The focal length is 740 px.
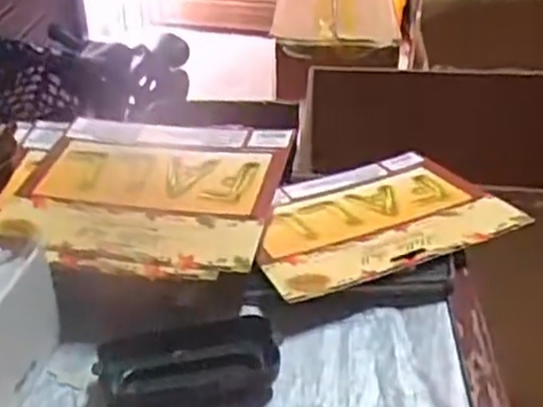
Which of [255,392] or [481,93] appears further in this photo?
[481,93]

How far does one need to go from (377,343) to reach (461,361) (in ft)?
0.18

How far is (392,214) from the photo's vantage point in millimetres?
584

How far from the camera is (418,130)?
1.46 metres

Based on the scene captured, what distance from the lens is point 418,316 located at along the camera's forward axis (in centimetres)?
50.4

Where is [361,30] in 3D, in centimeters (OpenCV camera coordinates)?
(23.4, -44.8, 191.6)

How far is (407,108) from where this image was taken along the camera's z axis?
1.41m

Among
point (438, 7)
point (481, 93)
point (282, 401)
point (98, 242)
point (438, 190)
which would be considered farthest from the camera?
point (438, 7)

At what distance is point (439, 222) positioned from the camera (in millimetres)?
556

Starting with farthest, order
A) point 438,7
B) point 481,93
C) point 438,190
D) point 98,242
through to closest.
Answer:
point 438,7, point 481,93, point 438,190, point 98,242

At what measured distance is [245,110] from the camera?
1400 millimetres

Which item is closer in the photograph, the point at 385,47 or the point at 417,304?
the point at 417,304

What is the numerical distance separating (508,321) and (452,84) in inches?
19.01

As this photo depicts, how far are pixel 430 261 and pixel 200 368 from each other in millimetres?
174

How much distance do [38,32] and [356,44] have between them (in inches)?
30.65

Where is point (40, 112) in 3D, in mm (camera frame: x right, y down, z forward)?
(-377, -148, 1192)

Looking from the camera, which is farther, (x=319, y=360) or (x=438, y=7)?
(x=438, y=7)

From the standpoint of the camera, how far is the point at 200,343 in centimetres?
47.4

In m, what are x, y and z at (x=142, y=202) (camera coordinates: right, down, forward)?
(-0.093, 0.000, 0.532)

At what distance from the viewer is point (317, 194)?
0.62m

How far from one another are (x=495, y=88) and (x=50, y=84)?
2.515 ft

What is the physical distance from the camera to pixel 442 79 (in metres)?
1.32

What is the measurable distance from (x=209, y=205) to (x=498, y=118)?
993 millimetres
